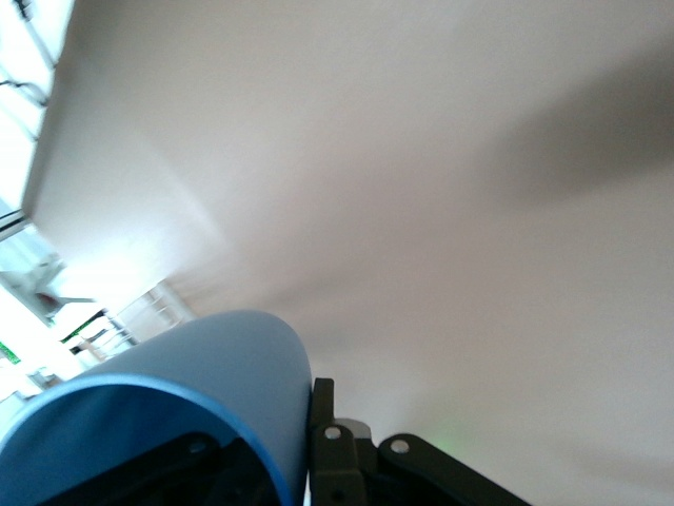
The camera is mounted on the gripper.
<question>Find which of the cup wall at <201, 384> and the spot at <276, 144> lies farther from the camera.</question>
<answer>spot at <276, 144></answer>
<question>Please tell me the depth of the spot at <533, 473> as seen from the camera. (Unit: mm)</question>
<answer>596</answer>
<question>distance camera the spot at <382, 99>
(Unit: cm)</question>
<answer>37.5</answer>
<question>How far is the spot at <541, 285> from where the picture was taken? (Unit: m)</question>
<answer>0.403</answer>
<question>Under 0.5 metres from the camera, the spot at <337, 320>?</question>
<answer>No.</answer>
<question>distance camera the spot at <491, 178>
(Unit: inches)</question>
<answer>14.4</answer>
